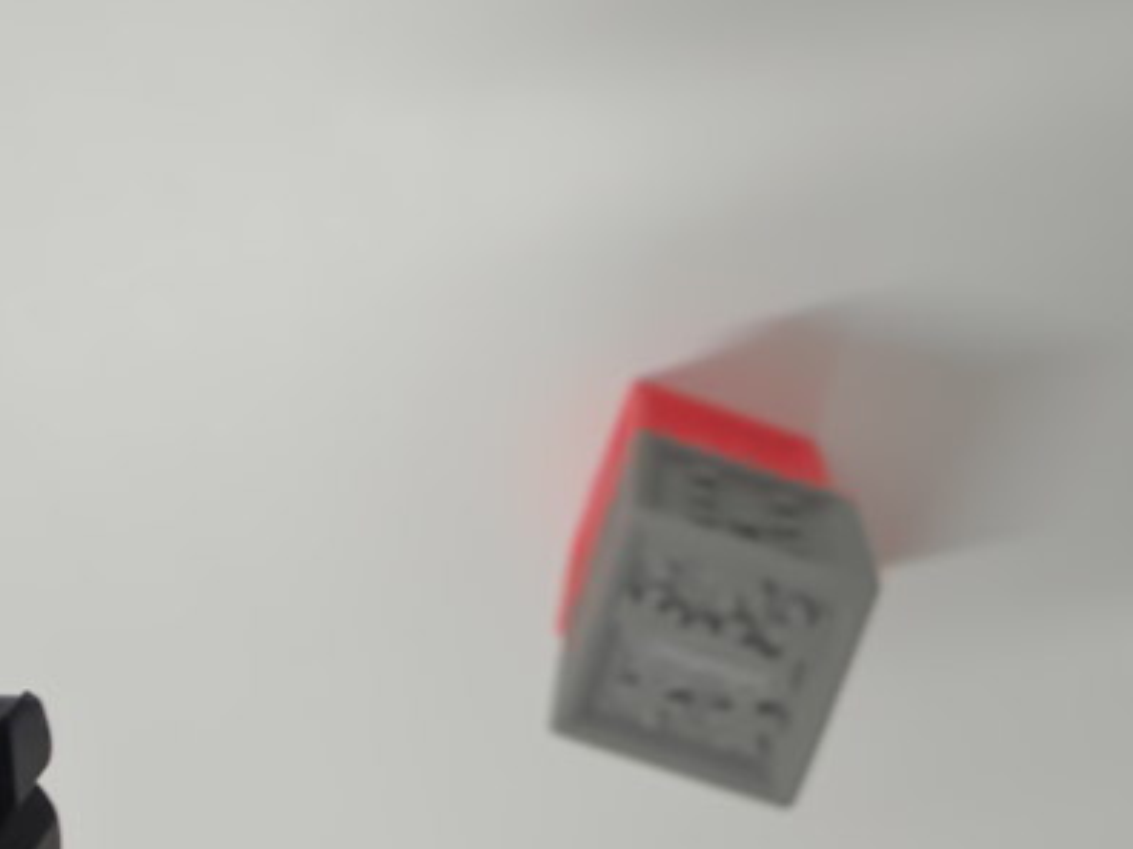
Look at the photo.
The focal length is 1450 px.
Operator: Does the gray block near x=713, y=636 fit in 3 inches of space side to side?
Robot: Yes
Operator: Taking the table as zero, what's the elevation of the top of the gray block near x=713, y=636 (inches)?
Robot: 4.2 inches
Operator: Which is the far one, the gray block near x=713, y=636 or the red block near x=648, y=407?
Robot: The red block
